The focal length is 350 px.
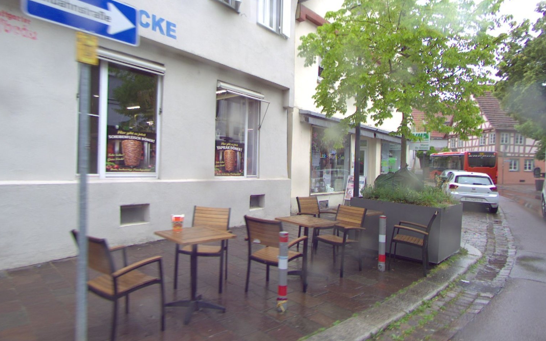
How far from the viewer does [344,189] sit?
13.2m

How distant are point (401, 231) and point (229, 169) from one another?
395cm

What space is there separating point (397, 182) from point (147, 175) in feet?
14.5

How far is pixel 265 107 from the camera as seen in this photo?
8.99m

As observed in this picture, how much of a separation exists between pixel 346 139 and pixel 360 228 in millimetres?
8678

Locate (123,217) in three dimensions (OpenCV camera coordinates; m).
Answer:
(-2.55, 0.77, 5.85)

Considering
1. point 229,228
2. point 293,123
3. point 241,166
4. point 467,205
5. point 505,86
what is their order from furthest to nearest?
1. point 505,86
2. point 467,205
3. point 293,123
4. point 241,166
5. point 229,228

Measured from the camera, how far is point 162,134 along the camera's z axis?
21.1ft

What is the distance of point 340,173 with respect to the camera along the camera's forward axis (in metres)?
15.8

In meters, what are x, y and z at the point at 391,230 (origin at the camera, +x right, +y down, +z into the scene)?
(1.91, 0.93, 5.91)

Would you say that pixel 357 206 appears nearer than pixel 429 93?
Yes

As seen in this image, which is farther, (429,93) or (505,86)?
(505,86)

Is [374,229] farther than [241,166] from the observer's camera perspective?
No

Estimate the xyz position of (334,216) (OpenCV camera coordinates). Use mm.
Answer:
(925, 682, 5499)

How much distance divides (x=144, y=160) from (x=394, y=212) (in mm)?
4368

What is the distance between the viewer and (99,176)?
18.2ft

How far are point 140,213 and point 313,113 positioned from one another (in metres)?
6.60

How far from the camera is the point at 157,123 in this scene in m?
6.40

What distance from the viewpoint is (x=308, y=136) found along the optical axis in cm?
1131

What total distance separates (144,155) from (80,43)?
13.2 feet

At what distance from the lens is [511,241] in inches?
317

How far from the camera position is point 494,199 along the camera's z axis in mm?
13650

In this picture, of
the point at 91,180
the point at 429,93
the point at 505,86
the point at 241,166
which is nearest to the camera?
the point at 91,180
